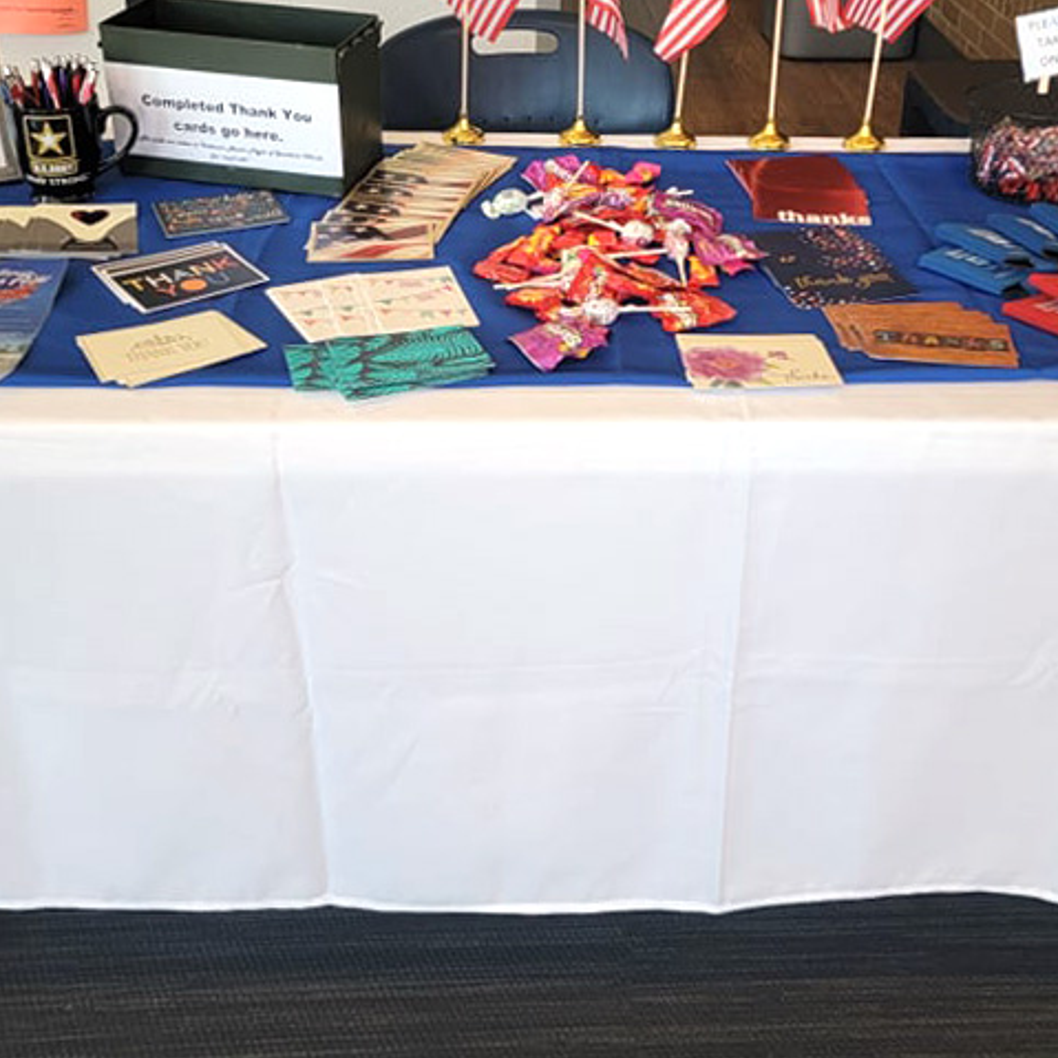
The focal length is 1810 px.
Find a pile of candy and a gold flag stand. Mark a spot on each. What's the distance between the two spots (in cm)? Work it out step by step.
Pile of candy: pixel (608, 257), depth ~ 163.0 cm
Gold flag stand: pixel (771, 93), depth ~ 188.9 cm
Difference across the image ~ 25.2 cm
Depth difference = 188.9 - 163.0 = 25.9 cm
Total distance = sqrt(difference across the image**2 + depth difference**2) = sqrt(25.2**2 + 25.9**2) = 36.1 cm
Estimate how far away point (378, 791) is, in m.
1.557
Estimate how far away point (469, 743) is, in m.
1.533
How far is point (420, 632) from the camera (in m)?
1.488
